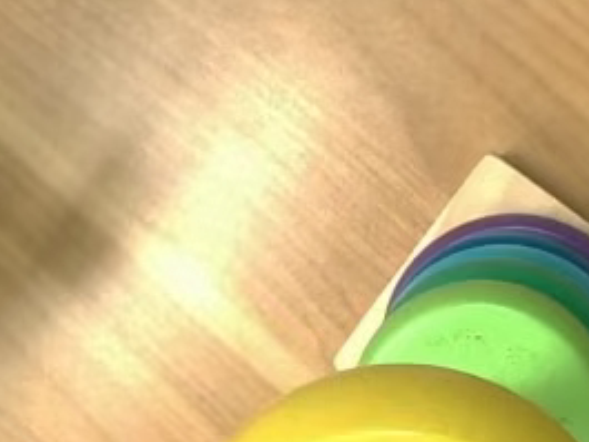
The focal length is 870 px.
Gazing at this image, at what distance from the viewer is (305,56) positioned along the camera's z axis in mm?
293

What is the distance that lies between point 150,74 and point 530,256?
16.1 centimetres

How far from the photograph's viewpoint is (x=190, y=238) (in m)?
0.306

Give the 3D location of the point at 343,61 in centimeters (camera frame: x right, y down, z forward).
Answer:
(1.7, -5.3, 29.0)

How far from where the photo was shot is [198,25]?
304mm

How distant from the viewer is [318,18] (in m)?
0.292

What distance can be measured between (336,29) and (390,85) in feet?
0.085

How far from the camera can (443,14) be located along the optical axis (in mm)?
280

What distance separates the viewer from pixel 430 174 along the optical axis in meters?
0.282

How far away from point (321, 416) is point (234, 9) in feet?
0.780

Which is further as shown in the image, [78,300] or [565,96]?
[78,300]

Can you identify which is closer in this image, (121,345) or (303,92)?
(303,92)

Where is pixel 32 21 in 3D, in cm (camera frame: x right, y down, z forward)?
(-9.2, -7.1, 32.2)

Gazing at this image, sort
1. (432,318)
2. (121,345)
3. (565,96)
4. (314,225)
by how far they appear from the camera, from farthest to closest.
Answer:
(121,345)
(314,225)
(565,96)
(432,318)

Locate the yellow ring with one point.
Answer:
(403, 436)

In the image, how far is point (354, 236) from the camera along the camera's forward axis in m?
0.290

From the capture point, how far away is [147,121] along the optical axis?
1.018ft

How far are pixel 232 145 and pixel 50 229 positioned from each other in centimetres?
7.5
